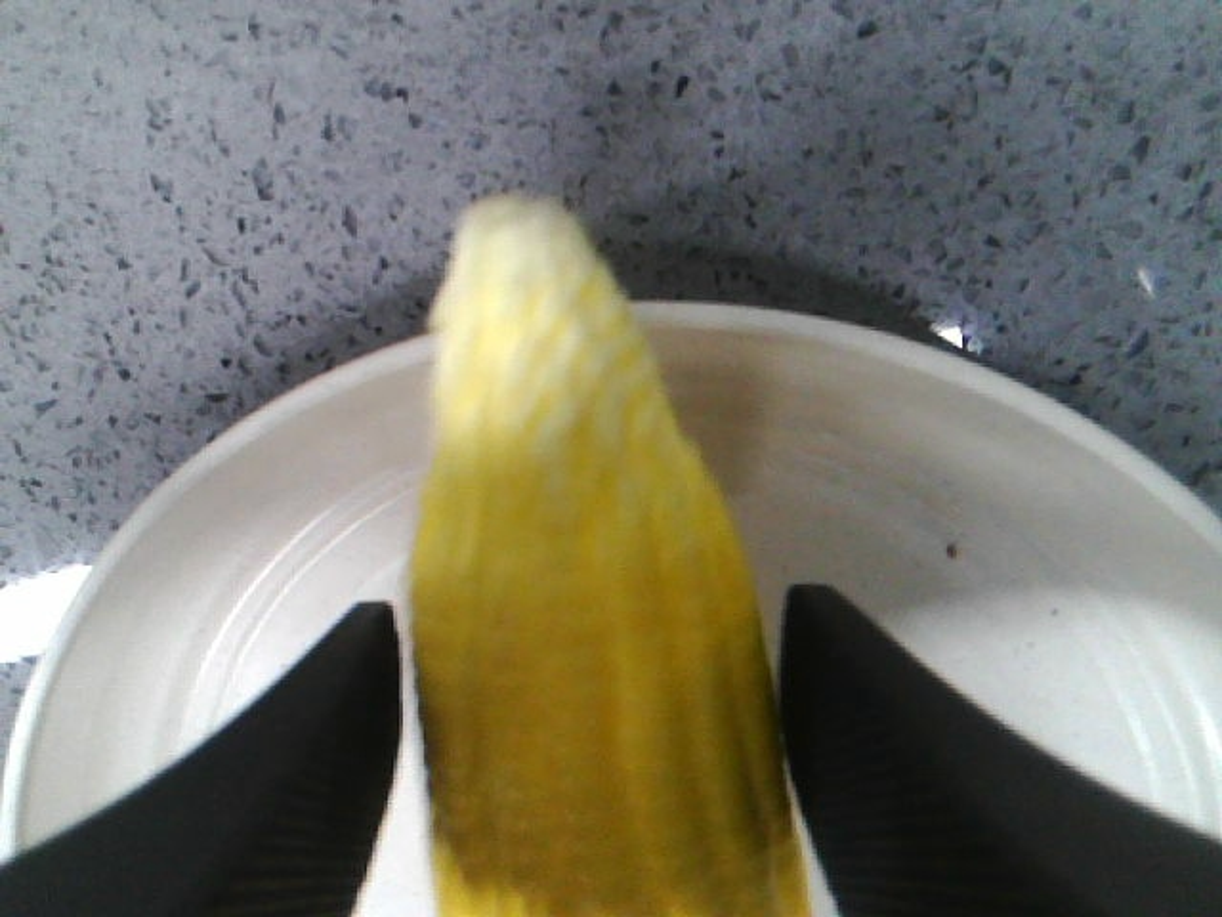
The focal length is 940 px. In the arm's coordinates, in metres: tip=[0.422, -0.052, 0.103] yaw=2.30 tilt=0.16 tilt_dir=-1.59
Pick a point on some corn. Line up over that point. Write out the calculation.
Corn: at (596, 686)
Where the gripper would land: (590, 657)
Offset right in the image ≈ 0.002 m
Offset up in the image ≈ 0.005 m, after correcting for the viewing angle (in raw pixels, the point is below the landing spot)
Image right, in the arm's axes = (cos(yaw), sin(yaw)) = (cos(2.30), sin(2.30)) = (-0.666, 0.746)
Image up, in the arm's axes = (-sin(yaw), cos(yaw)) = (-0.746, -0.666)
Move = offset right * image right + offset up * image up = 0.002 * (-0.666, 0.746) + 0.005 * (-0.746, -0.666) = (-0.005, -0.002) m
New position = tip + move = (0.422, -0.052) + (-0.005, -0.002) = (0.417, -0.054) m
Distance to move = sqrt((-0.005)^2 + (-0.002)^2) = 0.005 m
Lined up before the move (within 0.02 m)? 0.005 < 0.02, so yes
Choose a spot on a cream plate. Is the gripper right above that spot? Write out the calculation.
Cream plate: at (892, 472)
Where the gripper would land: (590, 657)
Offset right in the image ≈ 0.041 m
Offset up in the image ≈ 0.019 m
Image right, in the arm's axes = (cos(yaw), sin(yaw)) = (cos(2.30), sin(2.30)) = (-0.666, 0.746)
Image up, in the arm's axes = (-sin(yaw), cos(yaw)) = (-0.746, -0.666)
Move = offset right * image right + offset up * image up = 0.041 * (-0.666, 0.746) + 0.019 * (-0.746, -0.666) = (-0.041, 0.018) m
New position = tip + move = (0.422, -0.052) + (-0.041, 0.018) = (0.381, -0.034) m
Distance to move = sqrt((-0.041)^2 + 0.018^2) = 0.045 m
Lined up (within 0.02 m)? 0.045 >= 0.02, so no
